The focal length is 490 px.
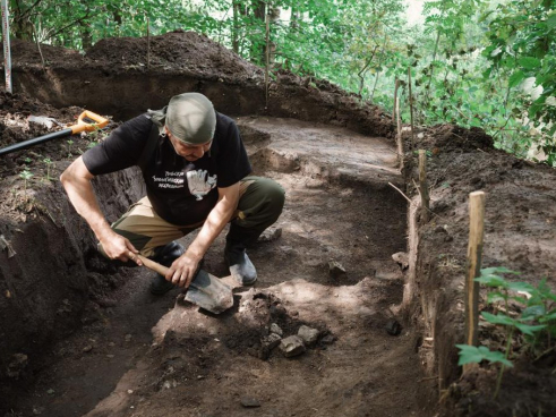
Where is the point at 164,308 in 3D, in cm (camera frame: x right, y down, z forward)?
(-76, 67, 330)

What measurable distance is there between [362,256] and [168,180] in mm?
1650

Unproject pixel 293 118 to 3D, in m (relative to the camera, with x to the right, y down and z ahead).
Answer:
(0.21, -1.21, 6.66)

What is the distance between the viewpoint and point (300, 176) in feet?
16.7

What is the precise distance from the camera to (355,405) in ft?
7.62

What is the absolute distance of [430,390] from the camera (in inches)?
80.8

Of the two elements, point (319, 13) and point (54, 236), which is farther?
point (319, 13)

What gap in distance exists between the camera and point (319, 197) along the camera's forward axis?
4691 mm

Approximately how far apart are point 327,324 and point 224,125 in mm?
1350

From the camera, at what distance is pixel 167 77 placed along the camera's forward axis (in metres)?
6.60

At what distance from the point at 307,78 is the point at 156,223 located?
4.03 meters

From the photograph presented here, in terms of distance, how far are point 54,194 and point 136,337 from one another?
1117 millimetres

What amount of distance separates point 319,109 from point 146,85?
93.5 inches

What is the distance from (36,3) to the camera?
6729 mm

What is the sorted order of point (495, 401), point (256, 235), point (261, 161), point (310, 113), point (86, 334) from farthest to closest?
point (310, 113)
point (261, 161)
point (256, 235)
point (86, 334)
point (495, 401)

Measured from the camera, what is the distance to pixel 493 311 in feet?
6.37

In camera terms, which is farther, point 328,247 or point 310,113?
point 310,113

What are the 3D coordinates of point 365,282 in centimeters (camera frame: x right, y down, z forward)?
(59, 51, 342)

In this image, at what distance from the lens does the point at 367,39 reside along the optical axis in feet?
27.1

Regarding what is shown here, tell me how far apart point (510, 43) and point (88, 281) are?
322cm

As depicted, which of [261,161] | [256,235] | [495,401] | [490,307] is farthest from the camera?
[261,161]

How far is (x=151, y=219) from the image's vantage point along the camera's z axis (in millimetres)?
3349

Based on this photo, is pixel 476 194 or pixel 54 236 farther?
pixel 54 236
